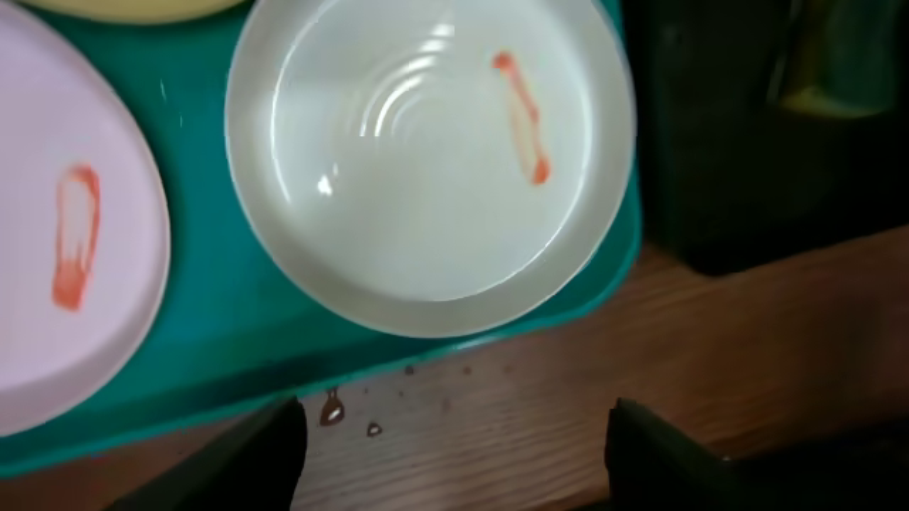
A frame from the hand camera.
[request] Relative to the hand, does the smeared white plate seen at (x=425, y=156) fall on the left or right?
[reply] left
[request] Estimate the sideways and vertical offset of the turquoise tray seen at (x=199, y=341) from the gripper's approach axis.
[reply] left: 12.4 cm; down: 6.3 cm
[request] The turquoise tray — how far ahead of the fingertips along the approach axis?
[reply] about 11.1 cm
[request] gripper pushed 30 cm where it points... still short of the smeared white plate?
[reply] no
